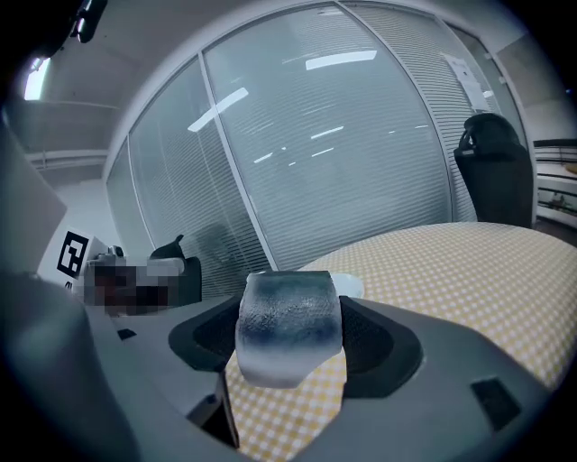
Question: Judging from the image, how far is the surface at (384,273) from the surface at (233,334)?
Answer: 375 millimetres

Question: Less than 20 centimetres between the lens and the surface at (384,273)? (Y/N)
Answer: N

